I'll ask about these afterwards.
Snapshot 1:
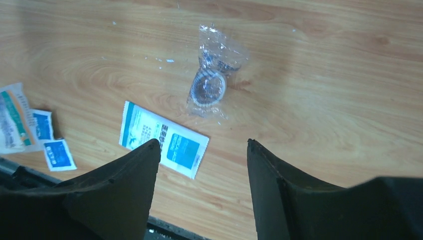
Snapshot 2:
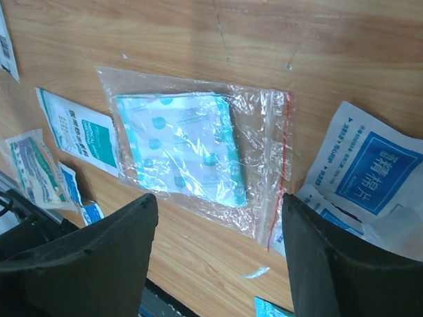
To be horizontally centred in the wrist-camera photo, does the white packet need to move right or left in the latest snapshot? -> right
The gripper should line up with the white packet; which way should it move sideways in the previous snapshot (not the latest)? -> left
